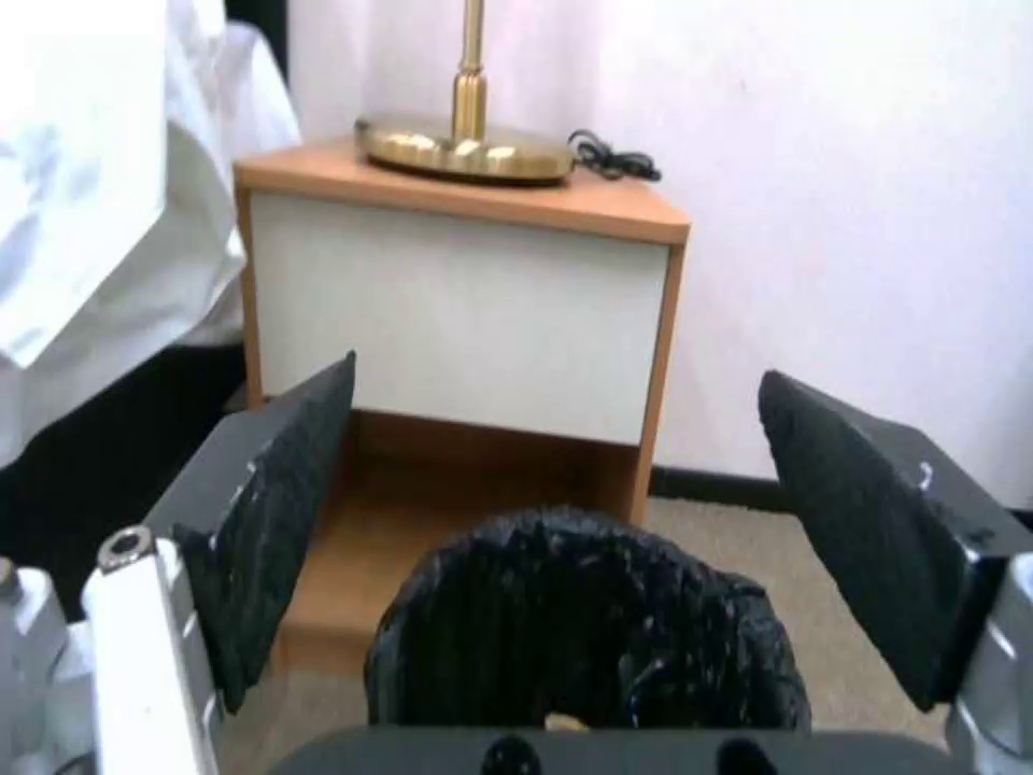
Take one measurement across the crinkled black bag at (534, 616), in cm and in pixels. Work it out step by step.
True size: about 25.6 cm
Edge pixels: (384, 615), (776, 620)
Size in pixels = sqrt((776 - 384)^2 + (620 - 615)^2) = 392 px
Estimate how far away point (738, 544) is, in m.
0.89
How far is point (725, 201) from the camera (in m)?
0.81
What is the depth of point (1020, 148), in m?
0.78
